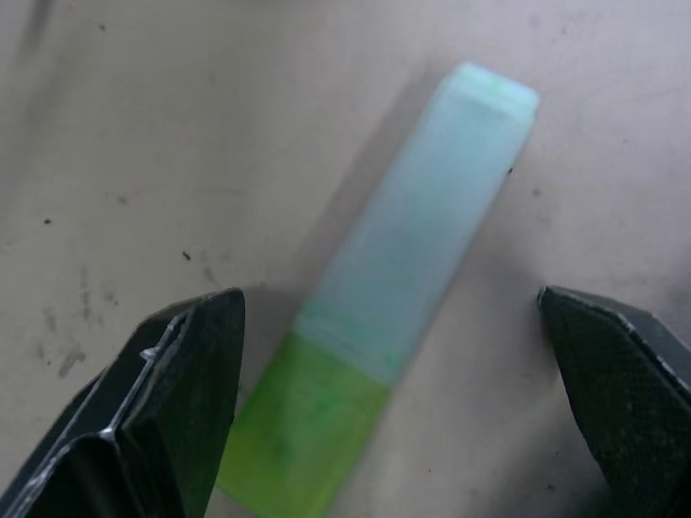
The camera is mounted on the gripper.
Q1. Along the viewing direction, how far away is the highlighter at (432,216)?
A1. About 9.9 cm.

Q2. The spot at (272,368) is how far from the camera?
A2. About 9.2 cm.

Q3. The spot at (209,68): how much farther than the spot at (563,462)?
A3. About 2.8 cm.

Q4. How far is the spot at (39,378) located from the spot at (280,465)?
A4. About 6.2 cm.

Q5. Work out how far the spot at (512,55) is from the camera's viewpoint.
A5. About 11.5 cm.

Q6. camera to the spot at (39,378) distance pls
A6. About 9.9 cm.

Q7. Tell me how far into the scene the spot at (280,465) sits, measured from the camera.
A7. About 8.5 cm.

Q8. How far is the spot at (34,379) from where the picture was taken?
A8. About 9.9 cm.

